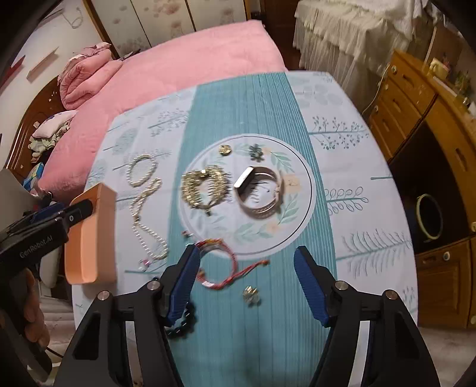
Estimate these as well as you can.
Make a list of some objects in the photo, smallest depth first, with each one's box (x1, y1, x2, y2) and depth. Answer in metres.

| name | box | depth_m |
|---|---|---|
| black bead bracelet | [165, 301, 196, 339] | 0.196 |
| red braided bracelet | [196, 239, 270, 290] | 0.234 |
| rose gold smartwatch | [233, 166, 283, 218] | 0.256 |
| pearl necklace | [126, 154, 168, 271] | 0.277 |
| gold beaded scrunchie | [181, 165, 228, 215] | 0.278 |

